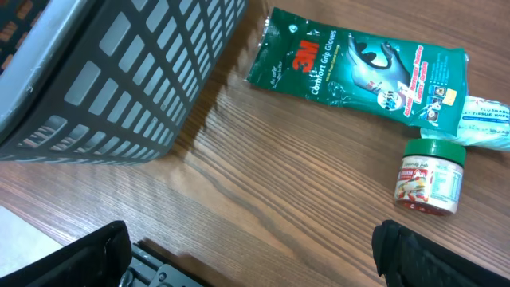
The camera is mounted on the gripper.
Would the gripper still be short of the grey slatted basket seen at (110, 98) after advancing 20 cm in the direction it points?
no
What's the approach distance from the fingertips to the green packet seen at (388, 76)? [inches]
approximately 12.0 in
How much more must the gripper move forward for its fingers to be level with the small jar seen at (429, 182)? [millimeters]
approximately 184 mm
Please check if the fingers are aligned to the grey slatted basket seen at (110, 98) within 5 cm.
no
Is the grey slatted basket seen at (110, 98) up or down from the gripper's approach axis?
up
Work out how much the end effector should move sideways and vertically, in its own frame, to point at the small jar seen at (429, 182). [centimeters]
20.7 cm to the right and 10.3 cm down
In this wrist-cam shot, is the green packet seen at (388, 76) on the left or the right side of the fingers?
right
